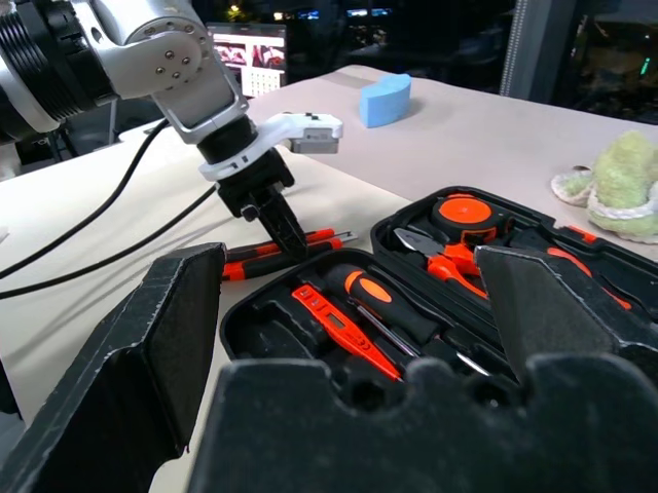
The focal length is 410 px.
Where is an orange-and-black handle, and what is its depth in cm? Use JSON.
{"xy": [345, 277], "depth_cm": 32.7}
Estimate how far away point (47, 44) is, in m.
0.214
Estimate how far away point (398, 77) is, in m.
0.662
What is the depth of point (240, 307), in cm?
29.4
